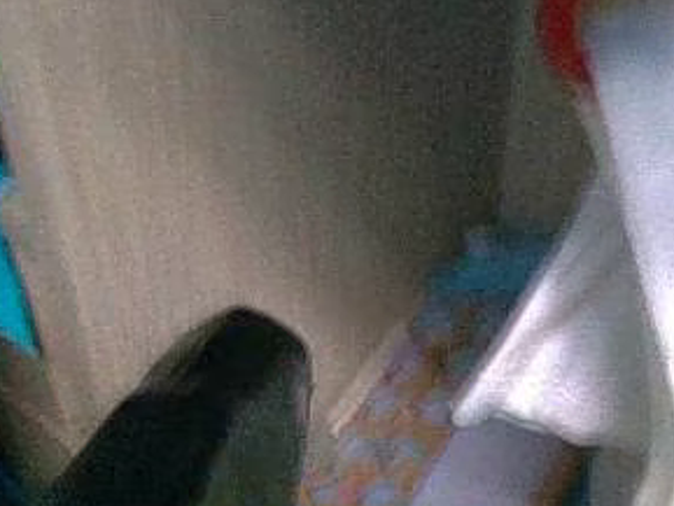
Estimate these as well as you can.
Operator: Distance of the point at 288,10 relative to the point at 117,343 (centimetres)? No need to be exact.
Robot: 19 centimetres
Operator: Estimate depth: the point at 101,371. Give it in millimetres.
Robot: 503 millimetres
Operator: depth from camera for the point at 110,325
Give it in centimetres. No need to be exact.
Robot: 49 centimetres
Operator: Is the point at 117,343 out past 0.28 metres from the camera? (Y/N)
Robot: Y
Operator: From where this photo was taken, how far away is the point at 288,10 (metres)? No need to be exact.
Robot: 0.49 metres
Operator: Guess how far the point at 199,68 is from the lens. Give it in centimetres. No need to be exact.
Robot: 47 centimetres
